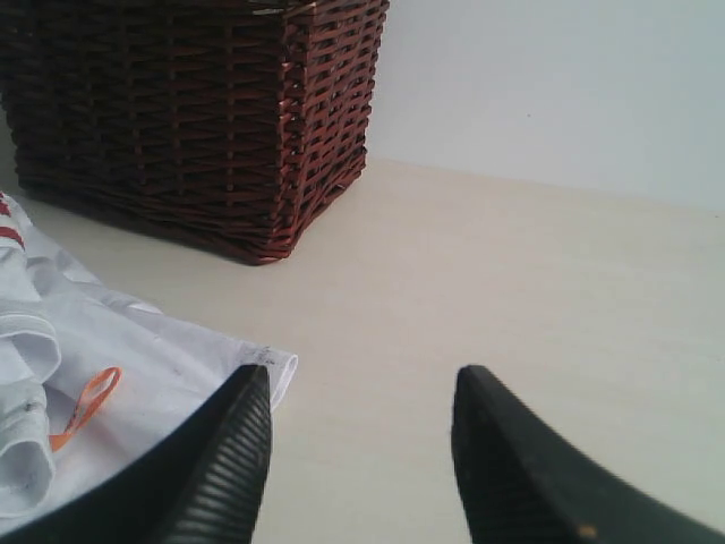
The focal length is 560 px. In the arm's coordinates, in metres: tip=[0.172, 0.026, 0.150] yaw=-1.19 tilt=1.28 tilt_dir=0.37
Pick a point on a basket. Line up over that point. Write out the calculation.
Basket: pixel (194, 113)
Going straight down, the gripper lands: below the image
Gap right in the image: about -0.114 m
Gap up in the image: about 0.308 m
Image right, in the arm's axes = (cos(yaw), sin(yaw)) = (cos(-1.19), sin(-1.19)) = (0.372, -0.928)
Image up, in the arm's axes = (-sin(yaw), cos(yaw)) = (0.928, 0.372)
Move = gap right * image right + gap up * image up = -0.114 * (0.372, -0.928) + 0.308 * (0.928, 0.372) = (0.243, 0.220) m
Goal = tip + move = (0.172, 0.026) + (0.243, 0.220) = (0.415, 0.246) m
Distance to move = sqrt(0.243^2 + 0.220^2) = 0.328 m
Lined up to begin with (within 0.02 m)? 0.328 >= 0.02, so no
